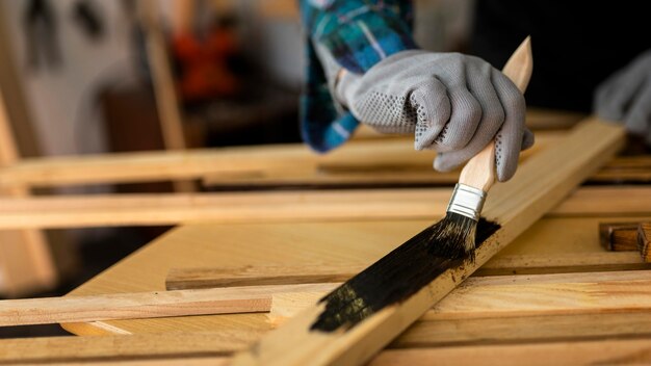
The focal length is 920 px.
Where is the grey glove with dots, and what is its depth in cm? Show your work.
Location: (442, 106)
Opposite edges: (330, 73), (531, 133)
Span in the image = √((531 − 330)² + (133 − 73)²) = 210 px
Physical span ≈ 17.4 cm
Depth = focal length × physical span / span in the image = 920 × 17.4 / 210 = 76.2 cm
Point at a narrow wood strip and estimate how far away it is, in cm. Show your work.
Location: (259, 276)
Opposite edges: (165, 280), (363, 267)
Span in the image = √((363 − 165)² + (280 − 267)²) = 198 px
Physical span ≈ 16.6 cm
Depth = focal length × physical span / span in the image = 920 × 16.6 / 198 = 77.1 cm
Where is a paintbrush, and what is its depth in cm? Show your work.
Location: (475, 179)
Opposite edges: (446, 256), (529, 37)
Span in the image = √((529 − 446)² + (256 − 37)²) = 234 px
Physical span ≈ 19.2 cm
Depth = focal length × physical span / span in the image = 920 × 19.2 / 234 = 75.5 cm
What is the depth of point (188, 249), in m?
0.859
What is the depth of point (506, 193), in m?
0.850
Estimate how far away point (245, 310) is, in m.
0.729
